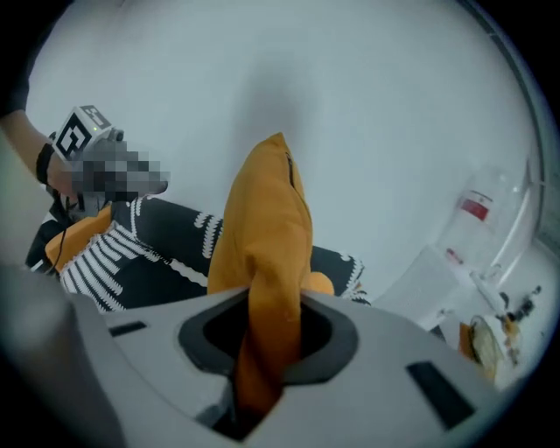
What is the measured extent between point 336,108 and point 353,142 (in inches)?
4.72

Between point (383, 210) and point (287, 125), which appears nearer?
point (287, 125)

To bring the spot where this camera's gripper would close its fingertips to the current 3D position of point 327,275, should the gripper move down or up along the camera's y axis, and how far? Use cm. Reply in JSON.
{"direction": "down", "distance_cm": 15.5}

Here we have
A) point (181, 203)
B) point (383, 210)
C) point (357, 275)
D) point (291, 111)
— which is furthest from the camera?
point (181, 203)

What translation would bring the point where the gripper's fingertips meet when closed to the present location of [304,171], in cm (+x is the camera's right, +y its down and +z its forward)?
(11.4, -23.3, 31.8)

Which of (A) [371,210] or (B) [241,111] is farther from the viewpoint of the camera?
(A) [371,210]

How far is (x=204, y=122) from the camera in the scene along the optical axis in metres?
0.398

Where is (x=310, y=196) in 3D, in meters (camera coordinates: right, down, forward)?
(0.132, -0.102, 0.459)

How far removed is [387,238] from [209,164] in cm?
80.4

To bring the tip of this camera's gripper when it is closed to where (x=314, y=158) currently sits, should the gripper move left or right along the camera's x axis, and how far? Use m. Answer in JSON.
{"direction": "right", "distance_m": 0.143}

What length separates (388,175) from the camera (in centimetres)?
36.3

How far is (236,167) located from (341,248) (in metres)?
0.540

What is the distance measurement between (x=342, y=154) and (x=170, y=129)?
0.717 metres

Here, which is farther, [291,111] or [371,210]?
[371,210]

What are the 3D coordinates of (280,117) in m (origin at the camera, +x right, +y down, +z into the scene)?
(0.023, -0.346, 0.358)

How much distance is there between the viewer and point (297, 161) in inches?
16.30

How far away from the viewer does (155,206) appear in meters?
0.525

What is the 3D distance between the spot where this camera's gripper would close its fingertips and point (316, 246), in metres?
0.470

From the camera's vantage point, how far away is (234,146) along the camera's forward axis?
0.426 m

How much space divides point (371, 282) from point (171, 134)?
1.237m

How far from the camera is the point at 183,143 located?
17.55 inches

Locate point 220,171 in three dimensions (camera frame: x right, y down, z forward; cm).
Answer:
(-20.9, -20.8, 47.9)

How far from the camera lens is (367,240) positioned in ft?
1.606

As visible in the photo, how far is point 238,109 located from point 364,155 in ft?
1.486

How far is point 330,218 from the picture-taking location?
48.0cm

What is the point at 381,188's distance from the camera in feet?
1.279

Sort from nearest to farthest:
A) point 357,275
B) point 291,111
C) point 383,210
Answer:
point 291,111 < point 383,210 < point 357,275
